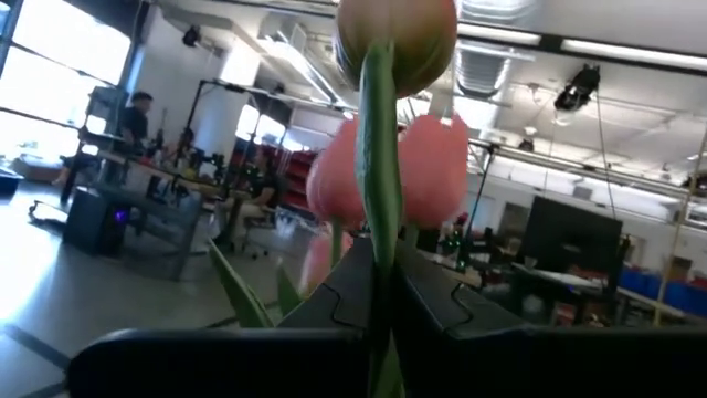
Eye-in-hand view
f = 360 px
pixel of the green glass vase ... Not found
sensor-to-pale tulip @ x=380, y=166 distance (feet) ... 0.3
